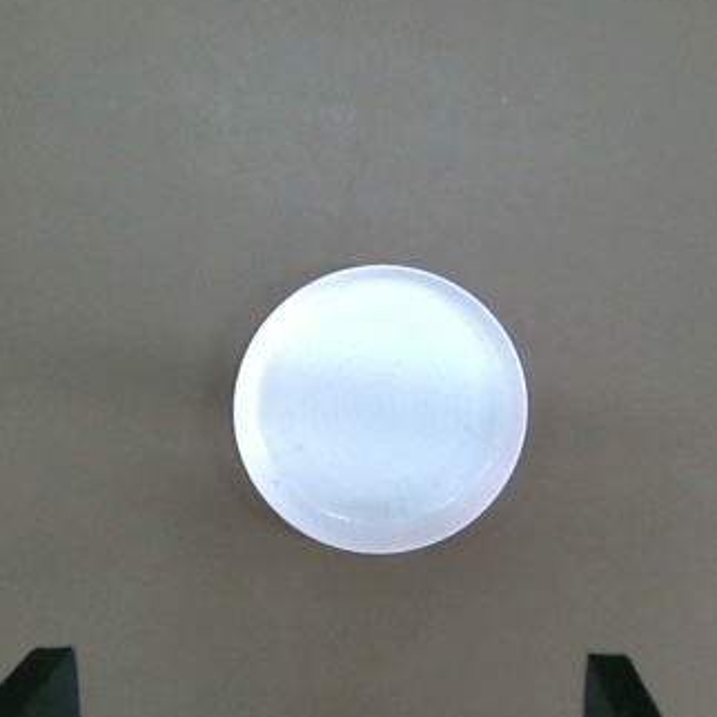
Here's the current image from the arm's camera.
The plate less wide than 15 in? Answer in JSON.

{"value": true}

